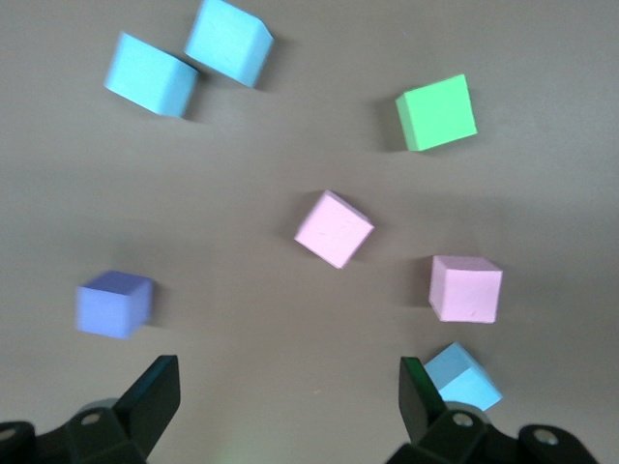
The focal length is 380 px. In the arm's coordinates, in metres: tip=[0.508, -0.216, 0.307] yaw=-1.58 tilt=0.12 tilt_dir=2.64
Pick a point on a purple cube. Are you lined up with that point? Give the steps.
Purple cube: at (116, 304)
Spot straight below the gripper: (316, 248)
Offset right in the picture ≈ -0.241 m
Offset up in the picture ≈ -0.069 m
Picture right, in the arm's axes = (cos(yaw), sin(yaw)) = (cos(-1.58), sin(-1.58)) = (-0.009, -1.000)
Picture up, in the arm's axes = (-sin(yaw), cos(yaw)) = (1.000, -0.009)
Move = offset right × picture right + offset up × picture up = -0.241 × (-0.009, -1.000) + (-0.069) × (1.000, -0.009) = (-0.067, 0.242) m
Target = tip + move = (0.508, -0.216) + (-0.067, 0.242) = (0.441, 0.026) m
Length of the move = √((-0.067)² + 0.242²) = 0.251 m
Lined up (within 0.02 m)? 0.251 ≥ 0.02, so no
